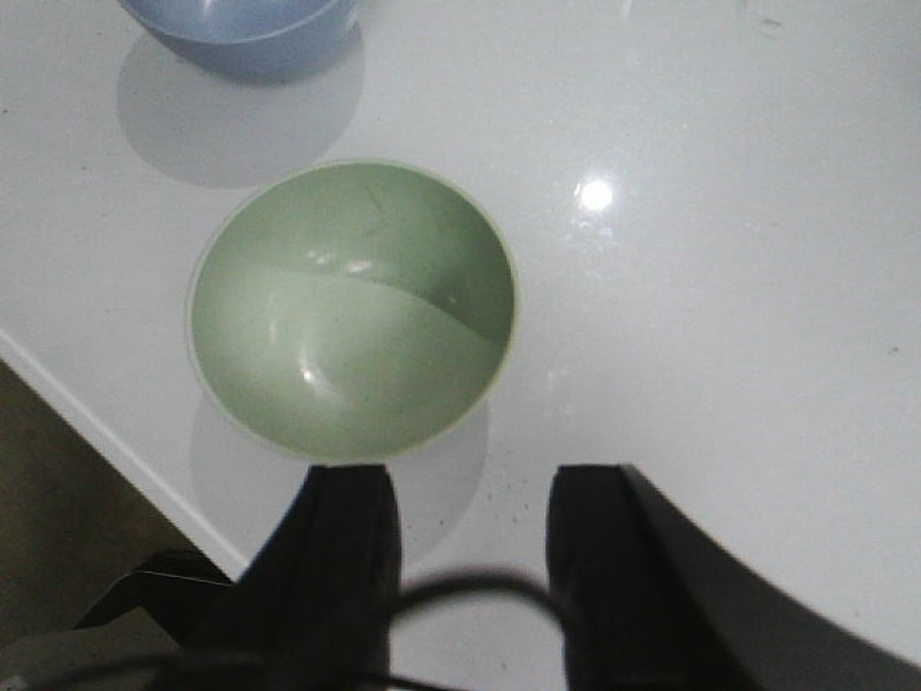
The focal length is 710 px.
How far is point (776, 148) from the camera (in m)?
0.374
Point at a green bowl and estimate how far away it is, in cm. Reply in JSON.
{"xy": [353, 298], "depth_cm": 34.1}
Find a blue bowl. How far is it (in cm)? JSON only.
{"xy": [308, 32], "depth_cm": 33.9}
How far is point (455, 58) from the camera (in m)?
0.397
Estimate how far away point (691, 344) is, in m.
0.338
